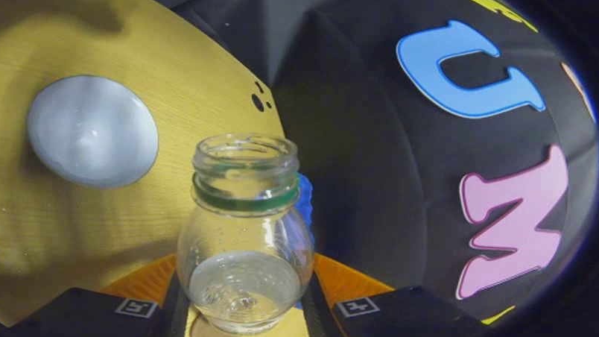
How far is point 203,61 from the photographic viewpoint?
1.241 feet

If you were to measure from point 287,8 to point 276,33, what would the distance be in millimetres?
116

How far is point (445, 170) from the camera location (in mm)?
494

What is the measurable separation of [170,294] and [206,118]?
296mm

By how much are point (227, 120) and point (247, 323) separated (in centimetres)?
34.8

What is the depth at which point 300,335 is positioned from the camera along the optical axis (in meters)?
0.347

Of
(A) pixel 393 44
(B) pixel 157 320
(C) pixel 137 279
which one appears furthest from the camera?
(A) pixel 393 44

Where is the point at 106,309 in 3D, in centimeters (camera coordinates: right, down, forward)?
(-6.4, 5.7, 5.2)

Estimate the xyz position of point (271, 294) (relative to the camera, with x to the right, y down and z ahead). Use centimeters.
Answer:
(-0.9, 6.1, 9.4)

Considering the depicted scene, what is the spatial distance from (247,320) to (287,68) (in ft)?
2.458

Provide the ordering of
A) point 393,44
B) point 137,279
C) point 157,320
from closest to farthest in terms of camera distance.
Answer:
1. point 157,320
2. point 137,279
3. point 393,44

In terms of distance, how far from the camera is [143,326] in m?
0.050

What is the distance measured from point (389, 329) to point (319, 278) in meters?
0.053

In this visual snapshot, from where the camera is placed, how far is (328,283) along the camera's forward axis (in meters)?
0.104

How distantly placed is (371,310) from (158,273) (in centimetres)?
9.9

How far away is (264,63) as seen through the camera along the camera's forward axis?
710 millimetres

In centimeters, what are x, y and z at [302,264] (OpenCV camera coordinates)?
(0.3, 4.8, 10.4)

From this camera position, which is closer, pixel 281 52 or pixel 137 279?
pixel 137 279

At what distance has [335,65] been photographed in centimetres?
65.2

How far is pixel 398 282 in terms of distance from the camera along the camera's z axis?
45.3 cm

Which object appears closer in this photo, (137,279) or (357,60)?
(137,279)

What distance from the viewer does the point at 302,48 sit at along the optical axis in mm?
679
